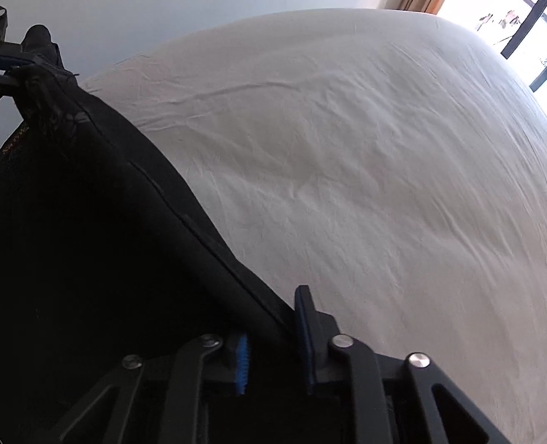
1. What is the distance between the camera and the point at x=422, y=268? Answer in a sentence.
The photo places the point at x=422, y=268 at a depth of 20.8 cm.
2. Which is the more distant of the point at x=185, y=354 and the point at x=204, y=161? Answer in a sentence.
As for the point at x=185, y=354 and the point at x=204, y=161, the farther away is the point at x=204, y=161.
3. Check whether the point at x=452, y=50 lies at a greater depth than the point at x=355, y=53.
Yes
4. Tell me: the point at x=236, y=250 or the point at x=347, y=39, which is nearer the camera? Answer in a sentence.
Checking the point at x=236, y=250 against the point at x=347, y=39, the one with less depth is the point at x=236, y=250.
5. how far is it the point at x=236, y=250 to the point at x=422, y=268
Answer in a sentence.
The actual distance between the point at x=236, y=250 and the point at x=422, y=268 is close to 16.7 cm.
